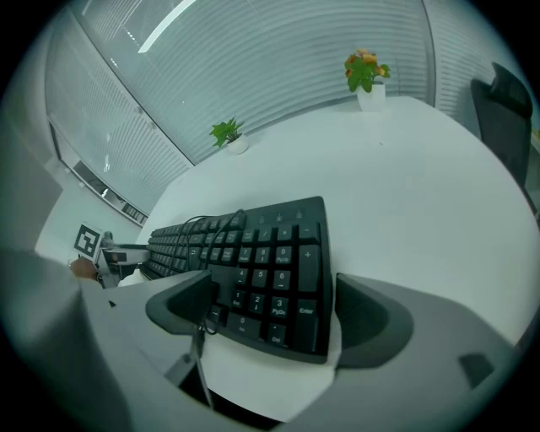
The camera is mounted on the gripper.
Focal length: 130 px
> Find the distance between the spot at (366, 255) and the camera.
It's roughly 9.4 centimeters from the lens.
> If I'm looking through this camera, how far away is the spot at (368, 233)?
Estimated at 10.1 centimeters.
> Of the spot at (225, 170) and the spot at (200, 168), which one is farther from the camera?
The spot at (200, 168) is further away.
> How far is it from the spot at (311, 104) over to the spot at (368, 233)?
It's about 42.3 centimeters.
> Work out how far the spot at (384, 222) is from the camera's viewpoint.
About 9.8 centimeters.
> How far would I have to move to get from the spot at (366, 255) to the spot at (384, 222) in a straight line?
Best guess: 3.7 centimeters.
